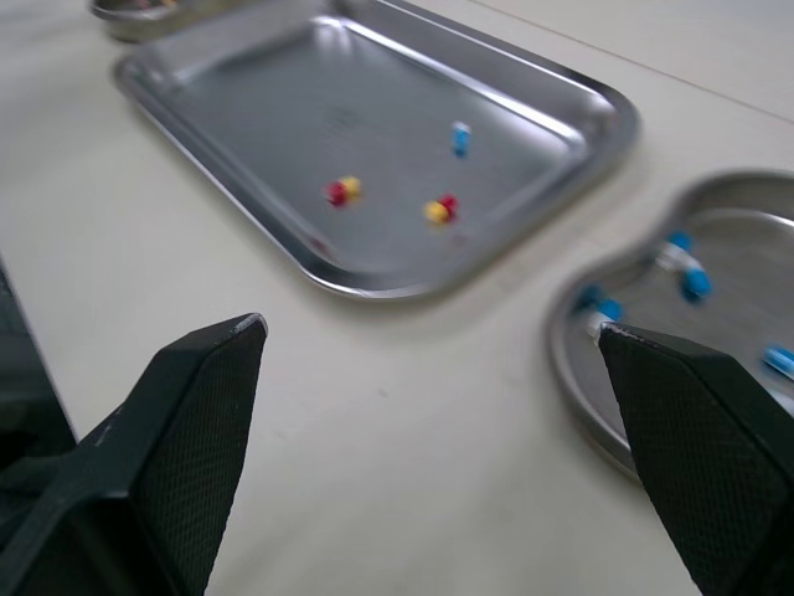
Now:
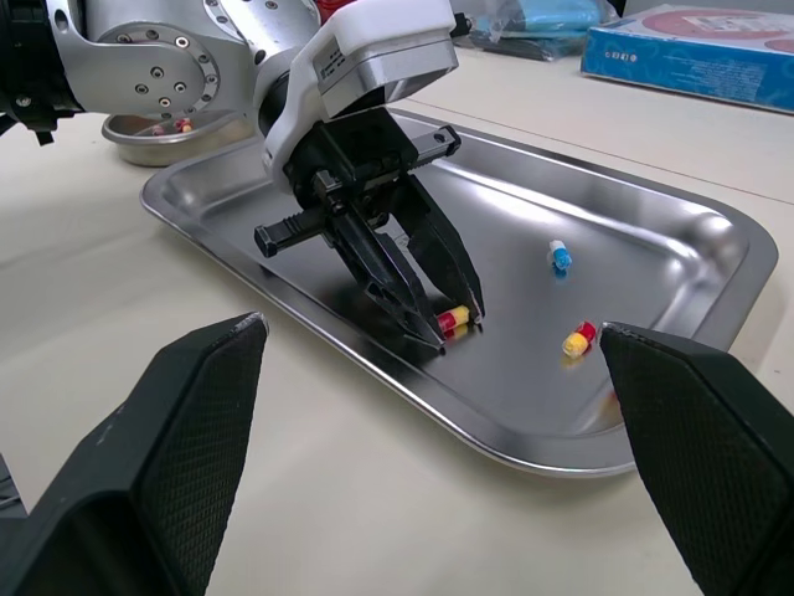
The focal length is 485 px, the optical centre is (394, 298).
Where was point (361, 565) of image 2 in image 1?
hidden
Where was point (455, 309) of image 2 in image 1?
[347, 179]
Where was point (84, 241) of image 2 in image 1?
[74, 114]
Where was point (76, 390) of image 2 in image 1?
[60, 230]
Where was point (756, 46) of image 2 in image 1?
out of view
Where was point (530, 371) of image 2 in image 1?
[393, 230]
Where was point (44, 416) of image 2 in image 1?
[38, 247]
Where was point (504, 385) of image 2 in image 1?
[368, 239]
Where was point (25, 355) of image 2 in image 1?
[26, 204]
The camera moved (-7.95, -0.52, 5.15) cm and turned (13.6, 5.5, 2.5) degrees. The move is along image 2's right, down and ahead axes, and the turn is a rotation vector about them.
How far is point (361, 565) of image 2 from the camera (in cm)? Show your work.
Same point in image 1: hidden, so can't triangulate
Depth ≈ 13.8 cm
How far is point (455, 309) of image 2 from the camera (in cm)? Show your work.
Same point in image 1: (347, 179)
Lens distortion: small
Without the rotation = (347, 179) rotated by (-13.6, -5.5, -2.5) degrees = (299, 299)
Shift in x = 299 - 455 = -156 px
Pixels from centre = 299 - 394 = -95 px
Depth = (focal length · move right - pixels from centre · move ahead) / shift = (485 · (-7.95) - (-95) · 5.15) / (-156) = (-3855.75 - (-489.25)) / (-156) = -3366.5 / (-156) = 21.6 cm
